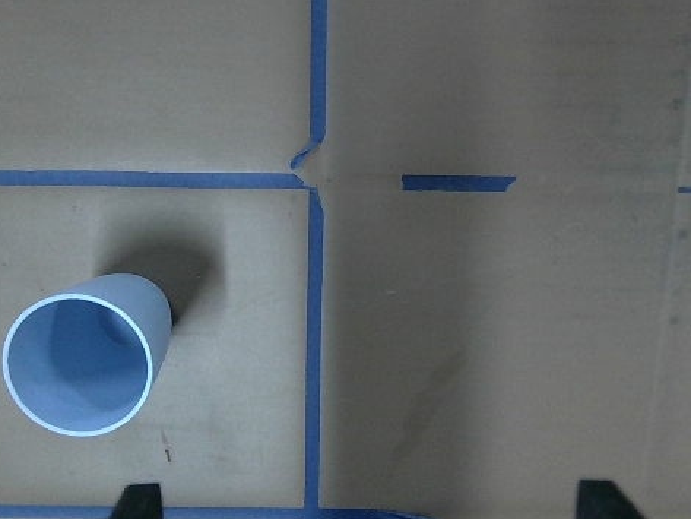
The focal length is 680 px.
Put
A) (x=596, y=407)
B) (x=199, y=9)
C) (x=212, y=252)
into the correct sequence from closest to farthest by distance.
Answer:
(x=199, y=9) < (x=212, y=252) < (x=596, y=407)

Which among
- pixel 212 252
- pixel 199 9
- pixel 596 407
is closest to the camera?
pixel 199 9

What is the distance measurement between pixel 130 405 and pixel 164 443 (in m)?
0.11

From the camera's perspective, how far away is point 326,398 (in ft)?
1.55

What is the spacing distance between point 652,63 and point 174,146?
0.31 meters

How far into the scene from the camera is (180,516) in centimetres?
49.0

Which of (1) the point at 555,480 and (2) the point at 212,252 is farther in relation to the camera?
(1) the point at 555,480

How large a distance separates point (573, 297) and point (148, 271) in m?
0.29

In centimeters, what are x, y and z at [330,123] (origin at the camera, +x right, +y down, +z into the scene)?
(-0.9, -8.8, 43.3)

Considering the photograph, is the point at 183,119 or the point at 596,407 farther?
the point at 596,407

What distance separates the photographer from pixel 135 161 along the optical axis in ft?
1.43

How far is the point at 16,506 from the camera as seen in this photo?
0.48 m

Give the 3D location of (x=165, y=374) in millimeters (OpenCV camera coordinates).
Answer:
(-125, 80, 467)

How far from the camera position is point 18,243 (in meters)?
0.44

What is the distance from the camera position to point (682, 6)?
0.42 meters

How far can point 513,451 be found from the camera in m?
0.48

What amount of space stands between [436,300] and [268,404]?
13.7cm

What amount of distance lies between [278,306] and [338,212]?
7.6 cm

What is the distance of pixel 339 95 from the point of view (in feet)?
1.41

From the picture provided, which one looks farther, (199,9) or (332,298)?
(332,298)

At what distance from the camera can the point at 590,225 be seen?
45.3 cm

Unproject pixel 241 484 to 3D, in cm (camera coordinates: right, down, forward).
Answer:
(-7.4, 16.1, 48.5)

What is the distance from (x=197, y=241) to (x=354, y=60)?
156 millimetres
